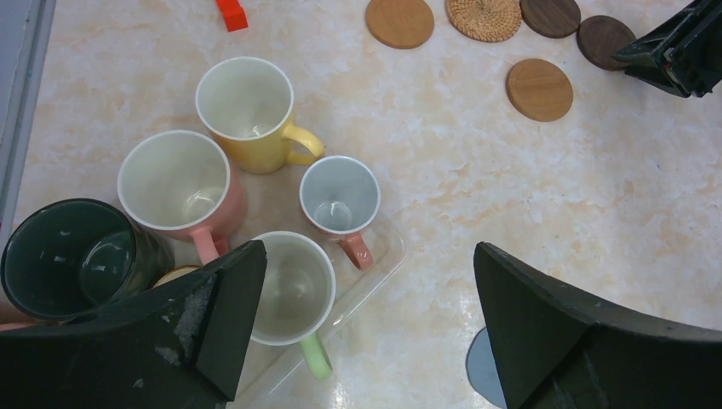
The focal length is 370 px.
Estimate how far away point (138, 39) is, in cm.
42.5
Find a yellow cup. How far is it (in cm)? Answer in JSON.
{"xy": [244, 91], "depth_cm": 34.9}
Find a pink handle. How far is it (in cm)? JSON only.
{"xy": [352, 244], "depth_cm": 31.5}
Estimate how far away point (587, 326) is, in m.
0.071
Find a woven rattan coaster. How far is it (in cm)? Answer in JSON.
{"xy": [487, 19], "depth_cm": 49.2}
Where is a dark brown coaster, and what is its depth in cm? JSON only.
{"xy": [552, 25], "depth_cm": 50.4}
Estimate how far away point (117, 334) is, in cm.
6.2
